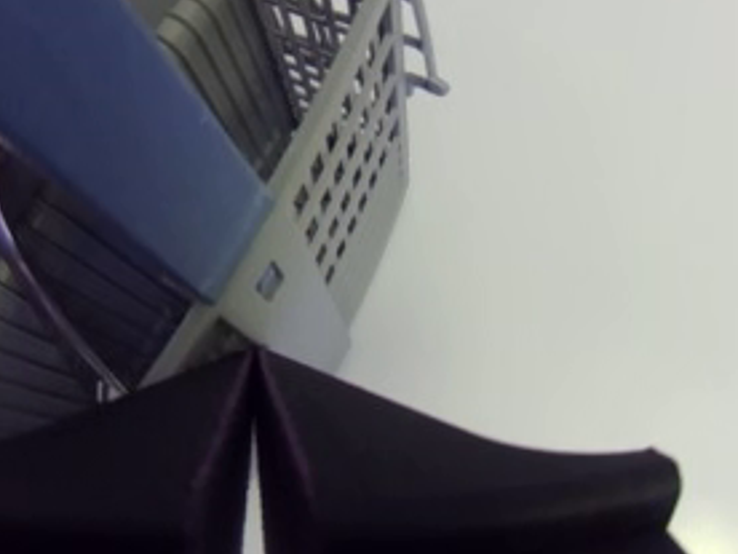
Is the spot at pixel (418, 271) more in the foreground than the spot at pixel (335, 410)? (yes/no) No
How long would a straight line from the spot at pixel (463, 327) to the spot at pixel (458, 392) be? Roughly 2.1 cm
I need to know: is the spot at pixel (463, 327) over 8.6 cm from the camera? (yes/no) Yes
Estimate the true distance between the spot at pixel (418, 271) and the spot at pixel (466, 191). Roughly 3.5 cm
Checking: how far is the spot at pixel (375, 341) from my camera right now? Roughly 20.3 cm
